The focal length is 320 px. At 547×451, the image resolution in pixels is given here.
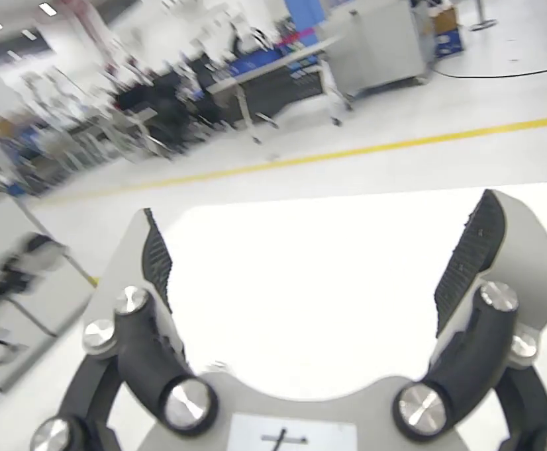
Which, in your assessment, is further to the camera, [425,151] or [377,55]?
[377,55]

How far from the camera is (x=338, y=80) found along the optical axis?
323.3 cm

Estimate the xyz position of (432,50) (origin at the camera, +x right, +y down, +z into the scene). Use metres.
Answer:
(1.768, -1.940, 3.153)

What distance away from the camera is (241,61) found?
10.101ft

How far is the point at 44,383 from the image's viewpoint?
1.889ft

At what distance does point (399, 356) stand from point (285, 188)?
2.10 m

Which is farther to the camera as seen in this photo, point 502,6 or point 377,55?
point 502,6

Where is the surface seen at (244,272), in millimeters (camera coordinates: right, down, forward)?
(-46, 77, 560)

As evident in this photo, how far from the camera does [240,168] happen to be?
125.44 inches

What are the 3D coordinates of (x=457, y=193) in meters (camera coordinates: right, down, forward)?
(0.286, -0.050, 0.463)

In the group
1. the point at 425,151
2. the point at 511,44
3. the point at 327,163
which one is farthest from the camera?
the point at 511,44

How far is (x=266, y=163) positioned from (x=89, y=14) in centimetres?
610.0

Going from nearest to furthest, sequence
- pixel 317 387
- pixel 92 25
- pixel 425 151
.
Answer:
pixel 317 387 → pixel 425 151 → pixel 92 25

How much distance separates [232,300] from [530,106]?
230.2cm

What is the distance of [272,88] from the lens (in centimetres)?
320.0

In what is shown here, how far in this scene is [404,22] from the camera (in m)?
2.58

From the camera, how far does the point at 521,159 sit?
58.76 inches

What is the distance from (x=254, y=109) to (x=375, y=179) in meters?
2.04

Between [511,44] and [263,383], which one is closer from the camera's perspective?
[263,383]

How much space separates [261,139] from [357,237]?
131.16 inches

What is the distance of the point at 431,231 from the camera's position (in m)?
0.43

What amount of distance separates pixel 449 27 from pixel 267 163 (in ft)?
8.51

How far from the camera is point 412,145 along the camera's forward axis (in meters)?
2.07
